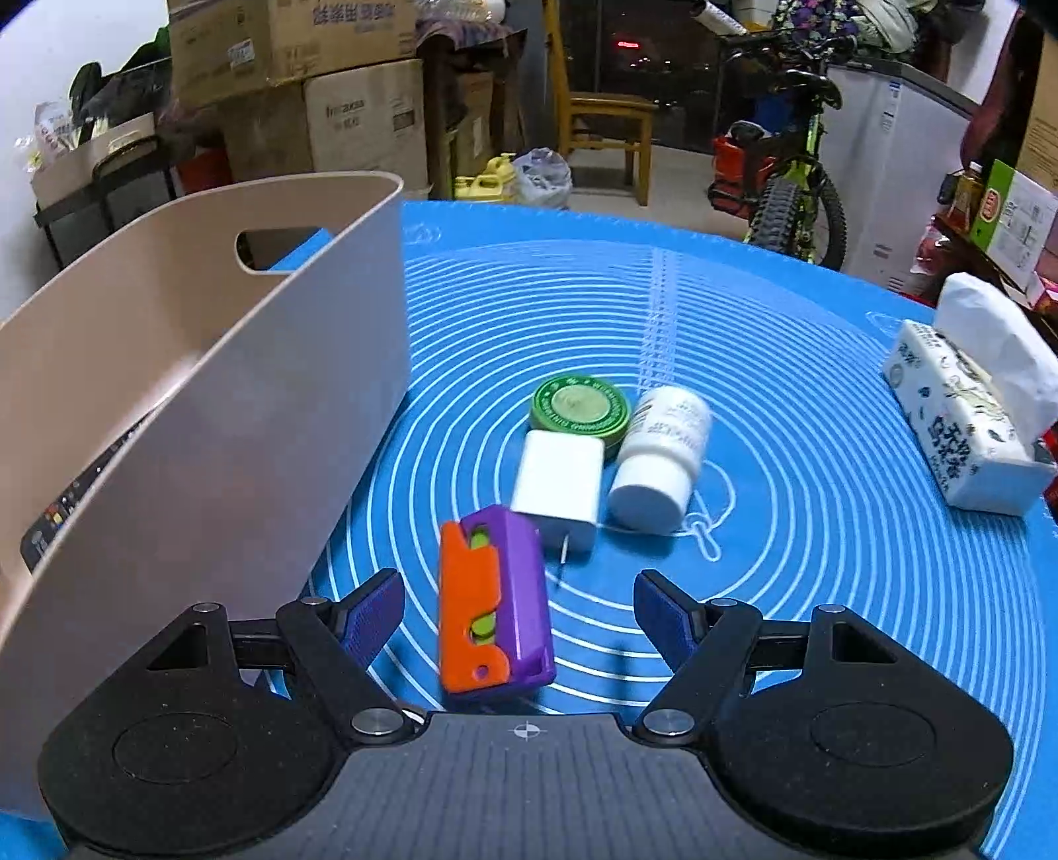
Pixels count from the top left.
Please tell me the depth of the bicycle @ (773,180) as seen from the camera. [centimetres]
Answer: 54.1 centimetres
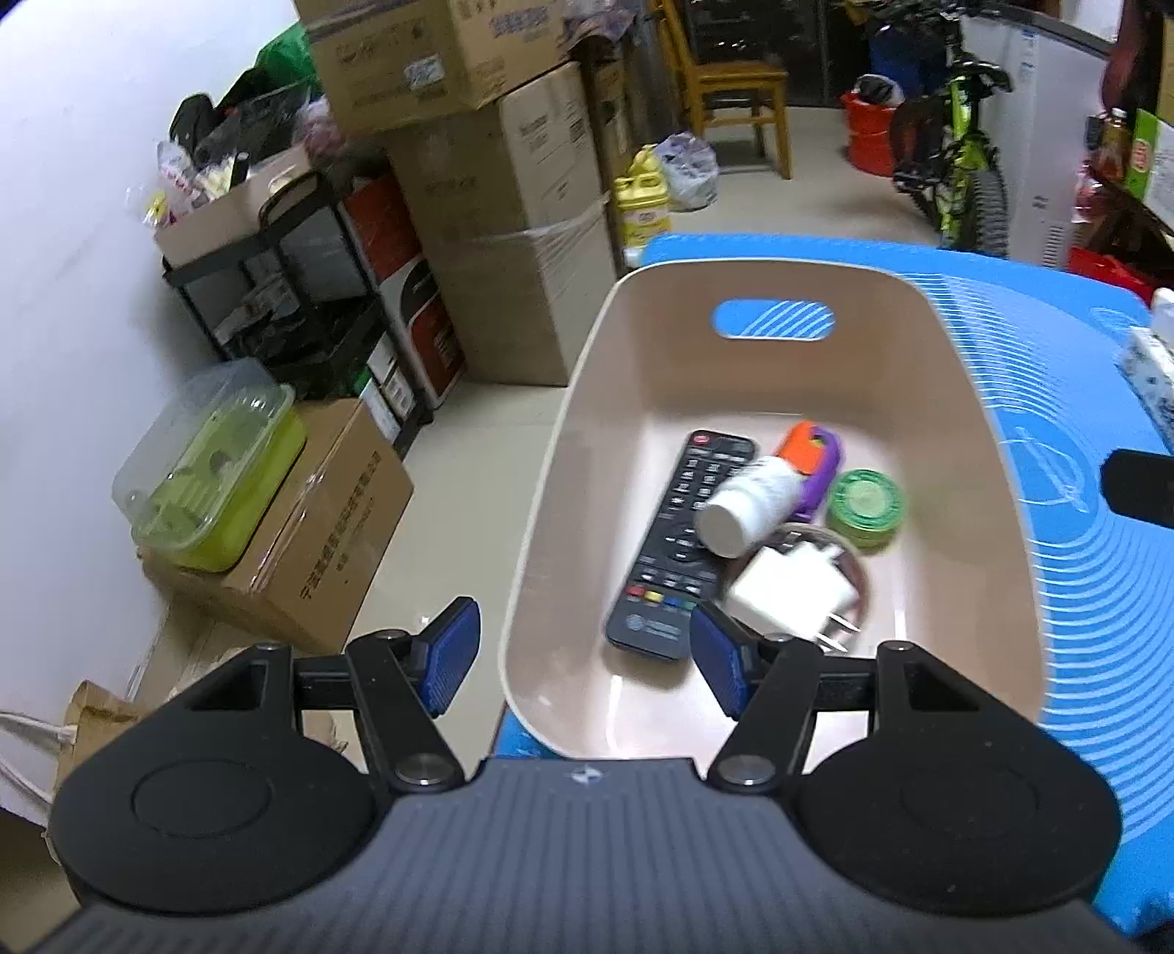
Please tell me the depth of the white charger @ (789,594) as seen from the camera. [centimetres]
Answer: 24.2 centimetres
